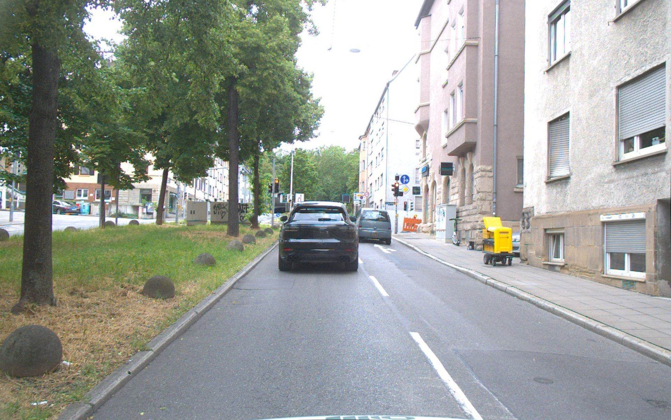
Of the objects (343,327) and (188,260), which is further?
(188,260)

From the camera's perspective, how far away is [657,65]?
37.5ft

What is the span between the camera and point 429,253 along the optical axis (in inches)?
858

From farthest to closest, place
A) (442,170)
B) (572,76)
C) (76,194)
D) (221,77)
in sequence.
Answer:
(76,194), (442,170), (572,76), (221,77)

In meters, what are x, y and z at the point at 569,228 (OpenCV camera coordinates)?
(6.07, 0.55, 14.99)

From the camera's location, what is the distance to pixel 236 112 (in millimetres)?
21938

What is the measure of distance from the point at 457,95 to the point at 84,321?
2207 centimetres

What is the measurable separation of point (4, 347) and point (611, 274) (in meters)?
12.0

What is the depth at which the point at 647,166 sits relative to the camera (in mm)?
11593

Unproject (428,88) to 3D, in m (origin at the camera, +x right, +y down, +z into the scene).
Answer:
(5.54, -7.08, 35.52)

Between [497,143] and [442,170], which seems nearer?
[497,143]

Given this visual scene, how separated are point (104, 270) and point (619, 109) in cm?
1138

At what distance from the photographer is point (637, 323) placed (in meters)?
8.27

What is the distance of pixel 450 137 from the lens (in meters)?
27.3

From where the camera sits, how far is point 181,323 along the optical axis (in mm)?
7040

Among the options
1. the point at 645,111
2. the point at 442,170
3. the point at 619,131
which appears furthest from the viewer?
the point at 442,170

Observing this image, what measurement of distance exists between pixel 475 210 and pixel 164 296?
58.3 ft

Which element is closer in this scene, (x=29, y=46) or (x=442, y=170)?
(x=29, y=46)

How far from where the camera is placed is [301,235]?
42.9 ft

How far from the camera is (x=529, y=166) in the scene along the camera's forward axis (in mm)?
18085

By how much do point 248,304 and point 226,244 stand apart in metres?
9.01

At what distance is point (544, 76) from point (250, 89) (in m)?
9.50

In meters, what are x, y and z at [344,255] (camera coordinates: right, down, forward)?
(0.07, 1.09, 13.15)
